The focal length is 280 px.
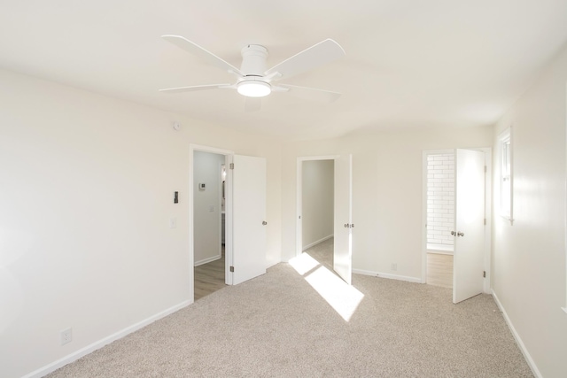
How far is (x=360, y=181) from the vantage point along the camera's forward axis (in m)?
4.69

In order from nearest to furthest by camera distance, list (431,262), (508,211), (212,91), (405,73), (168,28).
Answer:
(168,28)
(405,73)
(212,91)
(508,211)
(431,262)

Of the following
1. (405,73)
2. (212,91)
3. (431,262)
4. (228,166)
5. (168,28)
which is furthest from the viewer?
(431,262)

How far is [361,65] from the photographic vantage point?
194 centimetres

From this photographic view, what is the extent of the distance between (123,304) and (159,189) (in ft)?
3.98

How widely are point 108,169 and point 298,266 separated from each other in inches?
136

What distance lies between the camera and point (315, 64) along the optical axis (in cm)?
141

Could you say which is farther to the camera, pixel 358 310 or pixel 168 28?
pixel 358 310

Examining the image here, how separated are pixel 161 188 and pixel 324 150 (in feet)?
9.38

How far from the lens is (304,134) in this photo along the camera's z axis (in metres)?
4.56

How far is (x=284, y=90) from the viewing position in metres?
1.82

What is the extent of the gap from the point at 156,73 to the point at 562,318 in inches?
125

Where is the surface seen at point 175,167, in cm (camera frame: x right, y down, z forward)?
(-127, -25, 331)

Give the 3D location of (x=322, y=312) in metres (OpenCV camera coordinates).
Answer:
(0.46, 1.43, 3.26)

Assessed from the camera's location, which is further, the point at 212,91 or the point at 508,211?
the point at 508,211

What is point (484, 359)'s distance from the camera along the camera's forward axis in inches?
93.4

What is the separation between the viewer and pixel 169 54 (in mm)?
1798

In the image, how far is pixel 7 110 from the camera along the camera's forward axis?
204 centimetres

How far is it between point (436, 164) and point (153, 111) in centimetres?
585

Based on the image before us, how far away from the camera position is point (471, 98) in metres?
2.68

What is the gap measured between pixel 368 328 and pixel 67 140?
3.30 metres

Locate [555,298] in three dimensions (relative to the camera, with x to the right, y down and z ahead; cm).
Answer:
(178, 72, 184)

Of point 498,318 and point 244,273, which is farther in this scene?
point 244,273
